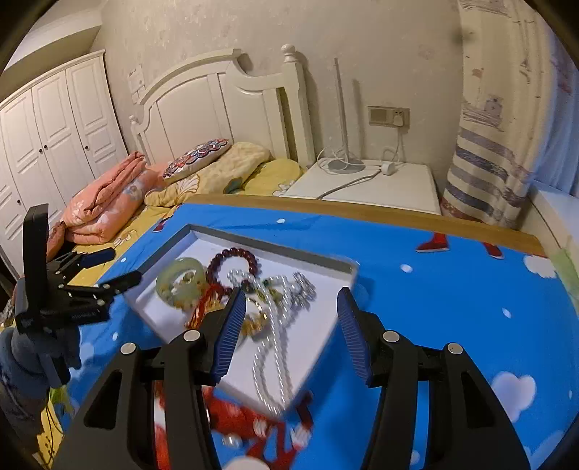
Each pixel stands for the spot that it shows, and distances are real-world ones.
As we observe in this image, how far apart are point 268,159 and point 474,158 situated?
35.79 inches

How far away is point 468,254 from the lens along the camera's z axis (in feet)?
0.766

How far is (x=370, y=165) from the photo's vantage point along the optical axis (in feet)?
2.799

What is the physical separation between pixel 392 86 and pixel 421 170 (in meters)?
0.367

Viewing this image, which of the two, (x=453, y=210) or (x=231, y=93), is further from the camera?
(x=231, y=93)

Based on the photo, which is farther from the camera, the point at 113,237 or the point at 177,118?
the point at 177,118

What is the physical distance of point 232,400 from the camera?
0.161 meters

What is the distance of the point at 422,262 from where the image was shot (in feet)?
0.809

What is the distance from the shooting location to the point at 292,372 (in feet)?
0.583

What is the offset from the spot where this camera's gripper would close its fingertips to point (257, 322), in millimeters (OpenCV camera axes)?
(-35, 48, 84)

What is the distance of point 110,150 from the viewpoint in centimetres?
153.5

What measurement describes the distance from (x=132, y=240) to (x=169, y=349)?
36.13 inches

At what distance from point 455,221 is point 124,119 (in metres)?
2.463

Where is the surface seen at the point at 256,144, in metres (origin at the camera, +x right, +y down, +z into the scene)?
(-0.178, -0.491, 1.077)

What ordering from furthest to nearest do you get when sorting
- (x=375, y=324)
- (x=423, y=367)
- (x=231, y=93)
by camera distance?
(x=231, y=93), (x=375, y=324), (x=423, y=367)

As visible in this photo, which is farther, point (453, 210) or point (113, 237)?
point (113, 237)

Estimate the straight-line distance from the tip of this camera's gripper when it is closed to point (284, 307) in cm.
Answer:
10.5

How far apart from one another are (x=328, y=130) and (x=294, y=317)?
91.8 cm

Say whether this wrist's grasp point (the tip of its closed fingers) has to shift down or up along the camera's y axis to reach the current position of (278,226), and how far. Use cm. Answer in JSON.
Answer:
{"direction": "up", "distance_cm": 5.6}

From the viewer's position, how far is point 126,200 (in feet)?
2.975

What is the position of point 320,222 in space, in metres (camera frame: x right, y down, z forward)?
(0.044, -0.025, 0.338)

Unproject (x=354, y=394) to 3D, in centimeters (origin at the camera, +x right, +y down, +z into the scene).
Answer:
(5.4, 13.3, 15.1)

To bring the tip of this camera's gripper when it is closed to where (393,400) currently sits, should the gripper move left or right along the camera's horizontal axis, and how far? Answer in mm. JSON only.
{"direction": "right", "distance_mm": 28}

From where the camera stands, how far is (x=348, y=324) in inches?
3.80

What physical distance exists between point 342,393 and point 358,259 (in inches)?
6.47

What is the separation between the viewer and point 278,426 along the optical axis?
0.139m

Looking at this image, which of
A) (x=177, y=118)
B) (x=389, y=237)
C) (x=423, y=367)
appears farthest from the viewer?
(x=177, y=118)
